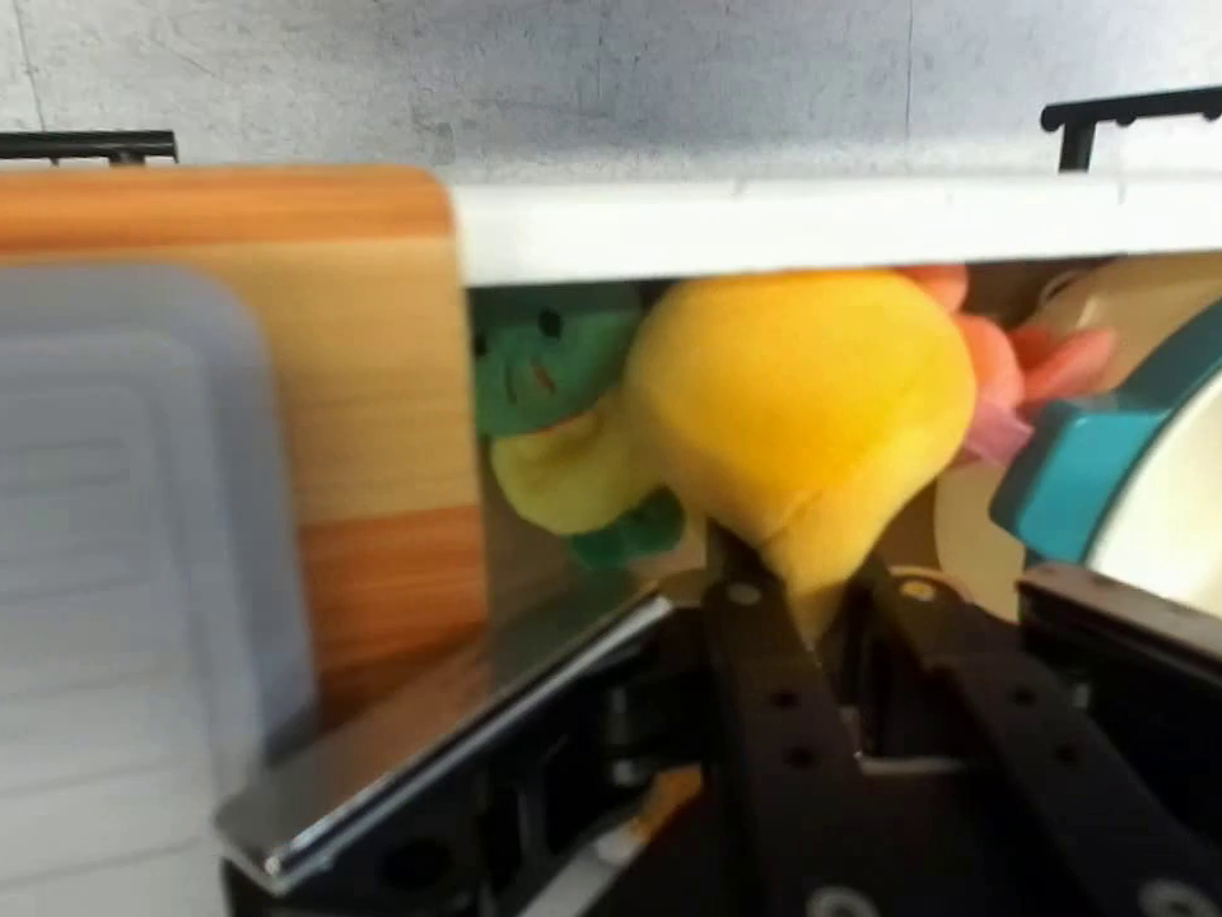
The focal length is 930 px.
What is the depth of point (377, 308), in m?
0.10
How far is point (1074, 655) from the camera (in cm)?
12.2
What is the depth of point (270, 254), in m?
0.09
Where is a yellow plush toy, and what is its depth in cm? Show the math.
Position in the image: (800, 386)
Endpoints: (704, 512), (897, 272)
Apparent size = sqrt((897 - 704)**2 + (512 - 272)**2) = 308 px
Real size ~ 4.6 cm
Depth = focal length * real size / apparent size = 930 * 4.6 / 308 = 13.9 cm
